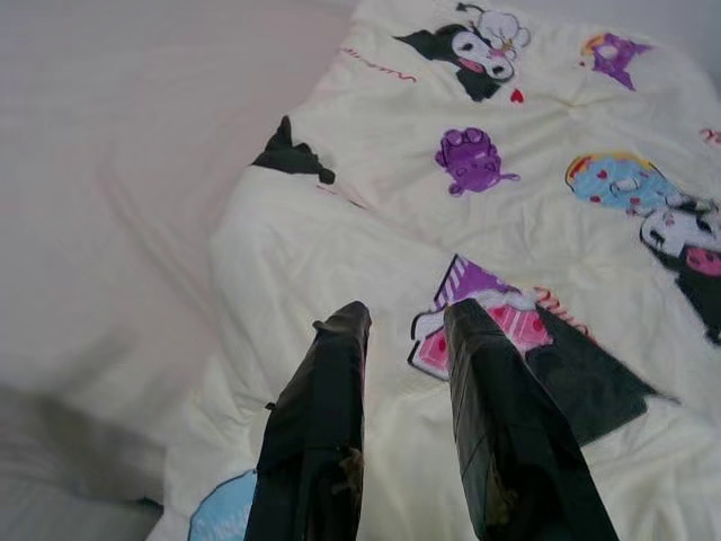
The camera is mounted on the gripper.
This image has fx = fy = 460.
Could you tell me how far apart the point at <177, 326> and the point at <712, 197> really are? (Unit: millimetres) 657
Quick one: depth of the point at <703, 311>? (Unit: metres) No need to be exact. 0.45
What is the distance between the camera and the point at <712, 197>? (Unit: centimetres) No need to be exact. 58
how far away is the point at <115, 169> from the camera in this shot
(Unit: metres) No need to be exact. 0.58
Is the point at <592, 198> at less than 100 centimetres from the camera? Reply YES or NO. YES
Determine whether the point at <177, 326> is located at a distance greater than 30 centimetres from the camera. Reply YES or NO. YES
